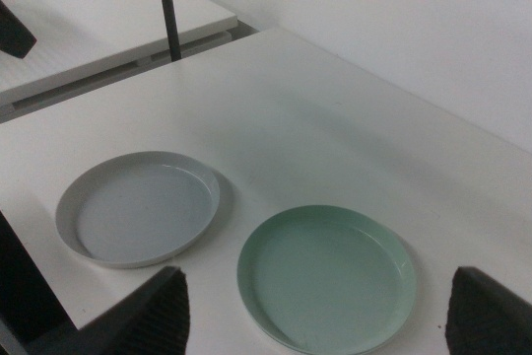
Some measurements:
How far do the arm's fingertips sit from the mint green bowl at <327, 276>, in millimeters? 355 mm
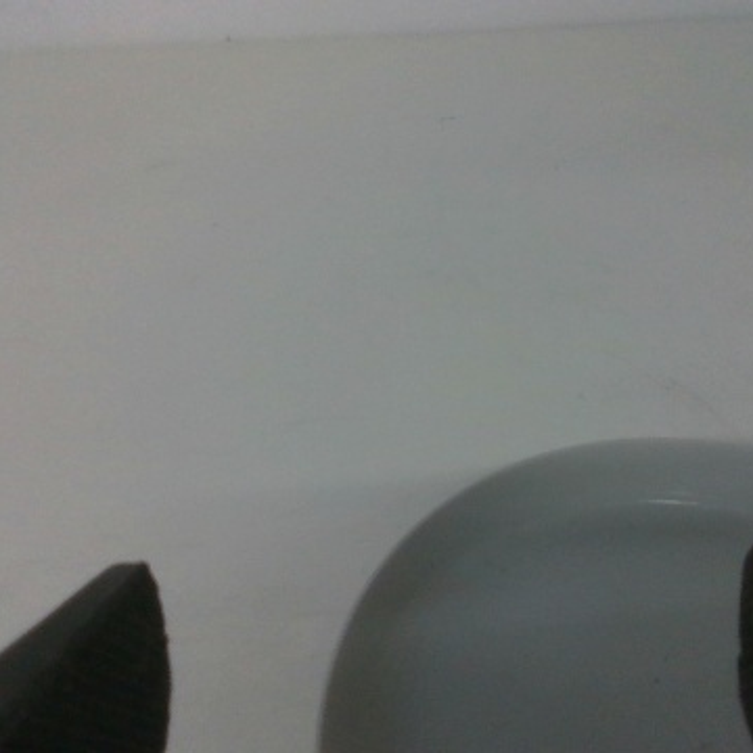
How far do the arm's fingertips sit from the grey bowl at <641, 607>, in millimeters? 145 mm
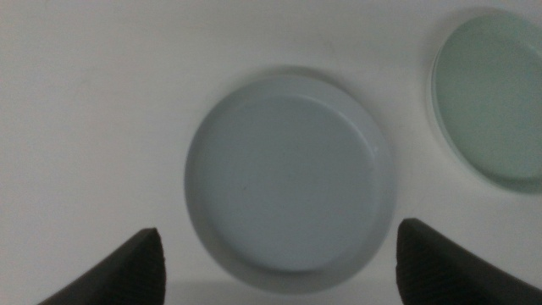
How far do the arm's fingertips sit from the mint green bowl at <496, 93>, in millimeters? 359 mm
